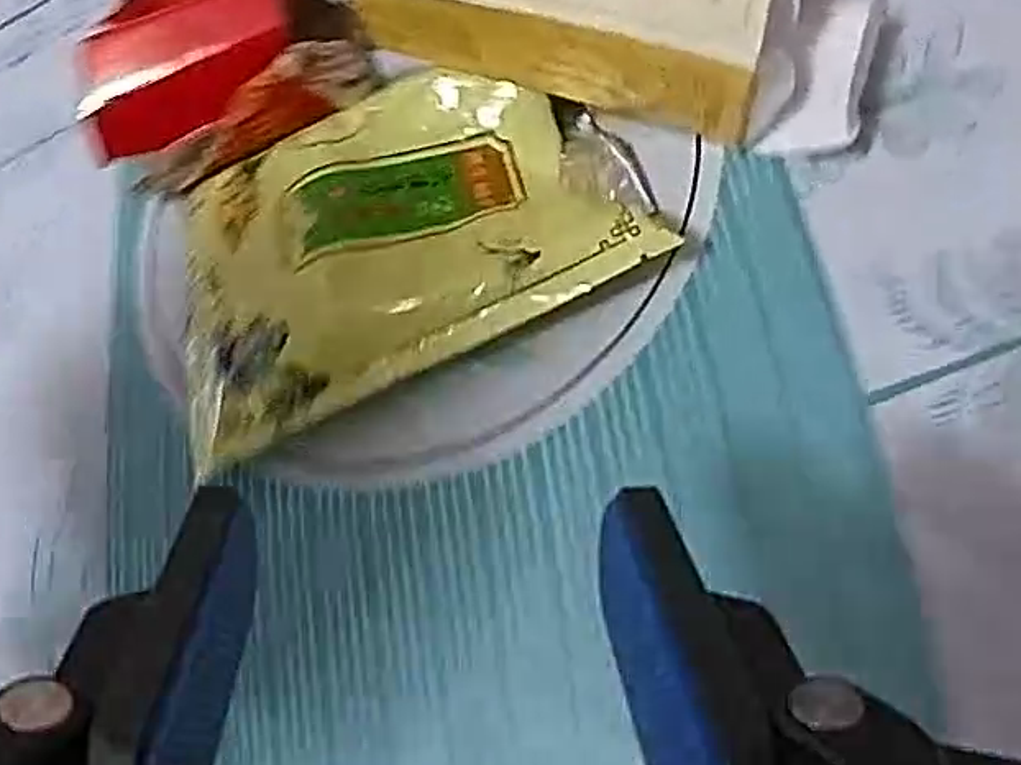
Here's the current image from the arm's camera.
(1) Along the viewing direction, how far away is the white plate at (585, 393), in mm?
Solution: 257 mm
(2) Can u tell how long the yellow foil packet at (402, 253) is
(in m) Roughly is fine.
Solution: 0.14 m
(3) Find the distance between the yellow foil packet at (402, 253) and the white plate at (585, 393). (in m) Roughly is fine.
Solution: 0.06 m
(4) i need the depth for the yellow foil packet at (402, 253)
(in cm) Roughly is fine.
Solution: 28 cm
